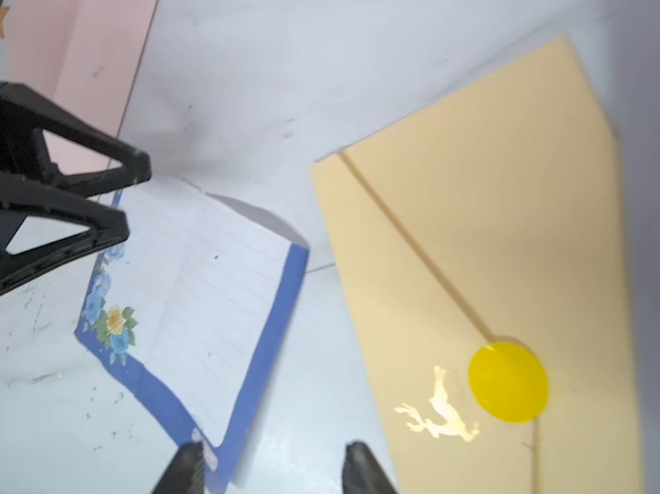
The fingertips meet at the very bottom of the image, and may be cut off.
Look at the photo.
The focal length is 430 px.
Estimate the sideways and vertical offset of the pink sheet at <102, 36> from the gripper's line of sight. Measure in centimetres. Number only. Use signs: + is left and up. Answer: (13.4, 6.1)
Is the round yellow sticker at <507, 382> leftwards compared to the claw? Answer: No.
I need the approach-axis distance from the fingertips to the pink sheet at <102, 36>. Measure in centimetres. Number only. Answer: 29.7
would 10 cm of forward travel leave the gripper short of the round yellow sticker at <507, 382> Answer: No.
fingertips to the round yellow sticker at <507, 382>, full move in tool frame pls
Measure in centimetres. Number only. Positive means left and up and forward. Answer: (-8.4, -2.8, 5.3)
